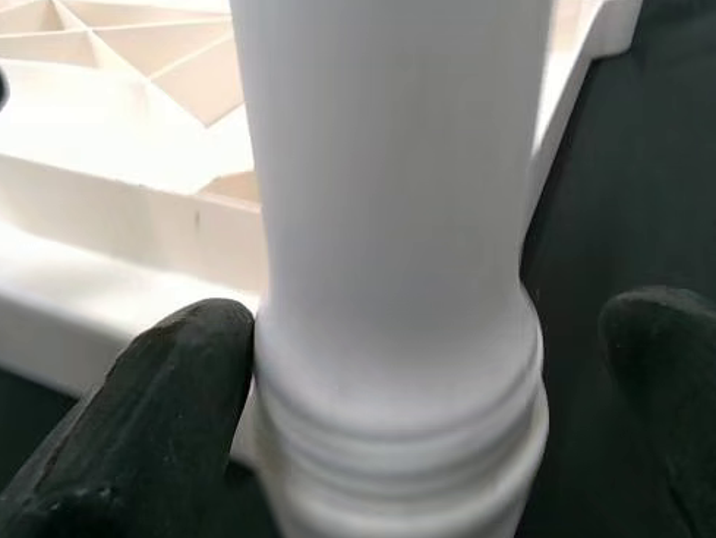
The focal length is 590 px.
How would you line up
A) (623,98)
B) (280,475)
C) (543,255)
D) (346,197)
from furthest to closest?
(623,98), (543,255), (280,475), (346,197)

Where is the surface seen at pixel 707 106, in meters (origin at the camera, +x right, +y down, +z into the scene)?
(0.164, -0.076, 0.270)

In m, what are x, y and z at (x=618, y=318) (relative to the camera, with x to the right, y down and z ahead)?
(0.038, 0.007, 0.086)

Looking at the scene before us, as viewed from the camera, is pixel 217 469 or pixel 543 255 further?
pixel 543 255

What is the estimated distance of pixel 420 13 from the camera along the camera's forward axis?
5.7cm

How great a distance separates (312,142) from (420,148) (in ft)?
0.04

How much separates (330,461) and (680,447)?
46mm

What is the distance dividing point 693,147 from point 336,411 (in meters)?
0.23

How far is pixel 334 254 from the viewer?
2.79 inches

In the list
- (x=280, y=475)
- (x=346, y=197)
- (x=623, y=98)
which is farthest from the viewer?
(x=623, y=98)

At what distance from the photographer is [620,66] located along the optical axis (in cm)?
31.6

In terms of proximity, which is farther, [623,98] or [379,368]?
[623,98]

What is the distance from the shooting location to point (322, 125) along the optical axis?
0.06 meters

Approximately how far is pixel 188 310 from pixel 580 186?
179 mm

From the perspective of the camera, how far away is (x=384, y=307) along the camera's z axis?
2.88 inches

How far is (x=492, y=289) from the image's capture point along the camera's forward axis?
0.08 metres

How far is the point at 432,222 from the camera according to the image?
67 millimetres

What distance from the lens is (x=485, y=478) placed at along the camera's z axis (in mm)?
86

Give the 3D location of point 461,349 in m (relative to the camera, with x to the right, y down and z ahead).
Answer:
(0.014, 0.011, 0.079)

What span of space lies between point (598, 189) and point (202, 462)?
0.633ft

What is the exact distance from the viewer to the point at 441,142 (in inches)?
2.46

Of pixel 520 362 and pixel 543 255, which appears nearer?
pixel 520 362

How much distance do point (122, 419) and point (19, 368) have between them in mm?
105
